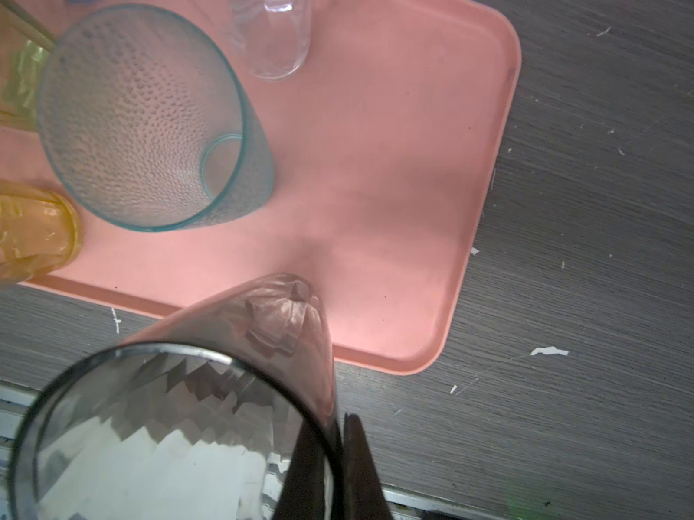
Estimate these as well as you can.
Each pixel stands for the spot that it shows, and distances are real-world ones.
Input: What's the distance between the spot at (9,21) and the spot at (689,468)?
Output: ~0.601 m
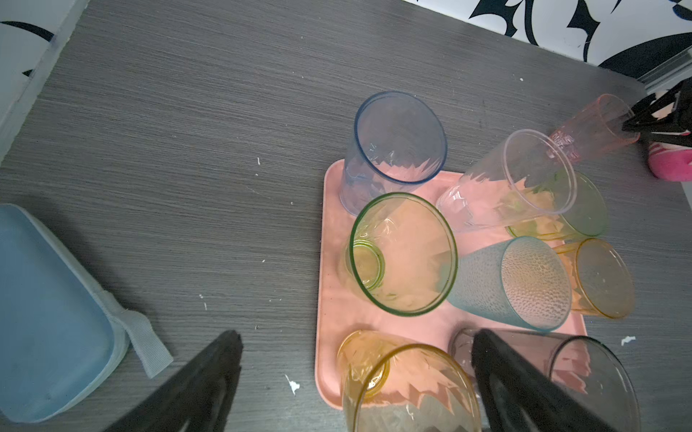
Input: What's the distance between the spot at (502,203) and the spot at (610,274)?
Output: ~0.173 m
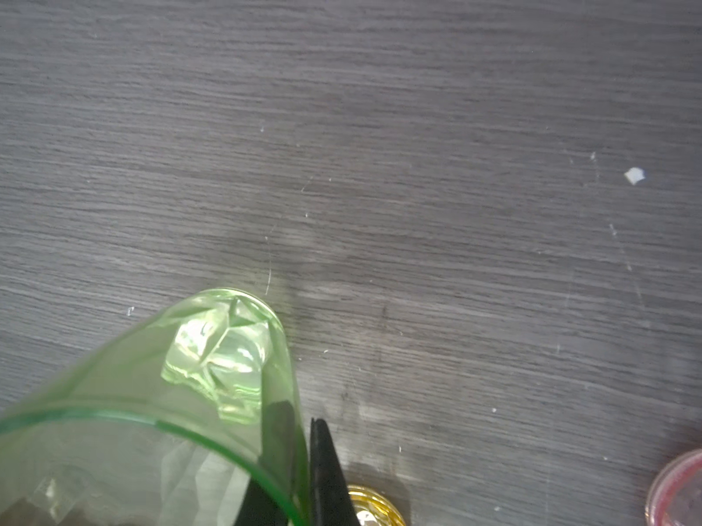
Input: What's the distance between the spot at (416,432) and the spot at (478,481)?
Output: ~0.037 m
